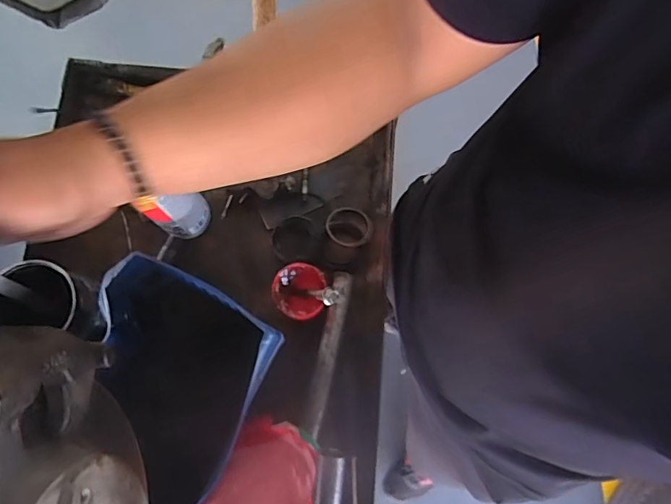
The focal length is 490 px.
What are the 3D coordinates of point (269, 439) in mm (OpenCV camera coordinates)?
(-75, 213, 558)

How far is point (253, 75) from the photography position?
0.304m

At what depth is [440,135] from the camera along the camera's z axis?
0.698 meters

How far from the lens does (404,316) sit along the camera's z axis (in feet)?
1.751

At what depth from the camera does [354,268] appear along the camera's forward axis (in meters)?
0.622

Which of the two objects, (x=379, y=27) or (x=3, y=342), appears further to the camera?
(x=379, y=27)

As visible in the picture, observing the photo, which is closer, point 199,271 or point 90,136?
point 90,136

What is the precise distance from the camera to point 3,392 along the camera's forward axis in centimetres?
19.2

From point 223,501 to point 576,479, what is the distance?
14.99 inches

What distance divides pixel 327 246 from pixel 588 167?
1.287 feet

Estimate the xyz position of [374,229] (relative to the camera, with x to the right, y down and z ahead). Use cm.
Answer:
(5.1, -3.0, 64.1)

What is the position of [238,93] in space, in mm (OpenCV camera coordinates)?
(-59, -97, 298)

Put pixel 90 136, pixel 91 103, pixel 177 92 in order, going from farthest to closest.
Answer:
pixel 91 103, pixel 177 92, pixel 90 136

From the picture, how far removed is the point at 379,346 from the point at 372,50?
0.365 m

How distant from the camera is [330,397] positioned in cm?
57.9

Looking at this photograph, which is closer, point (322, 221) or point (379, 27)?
point (379, 27)

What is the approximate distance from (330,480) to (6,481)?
34.7 centimetres

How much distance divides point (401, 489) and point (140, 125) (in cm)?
122.2

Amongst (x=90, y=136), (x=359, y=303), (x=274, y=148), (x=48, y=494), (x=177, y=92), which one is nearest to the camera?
(x=48, y=494)

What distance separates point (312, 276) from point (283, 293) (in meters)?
0.040

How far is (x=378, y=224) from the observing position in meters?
0.642

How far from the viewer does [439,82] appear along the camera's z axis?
1.201 ft

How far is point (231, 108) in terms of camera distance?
0.297 metres
